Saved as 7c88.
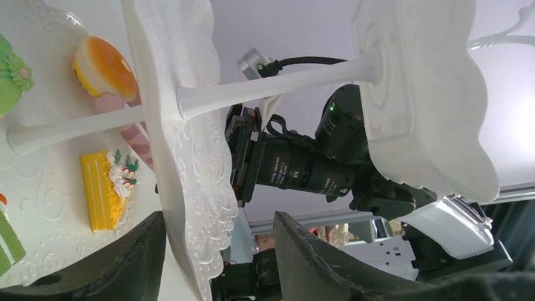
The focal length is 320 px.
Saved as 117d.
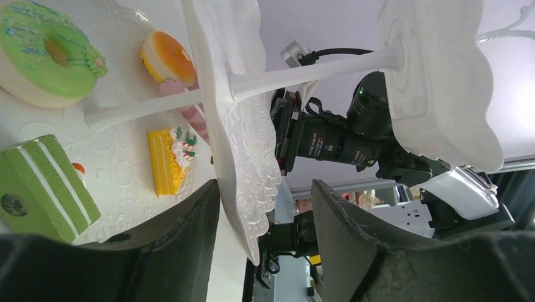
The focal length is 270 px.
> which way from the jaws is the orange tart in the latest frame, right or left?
Left.
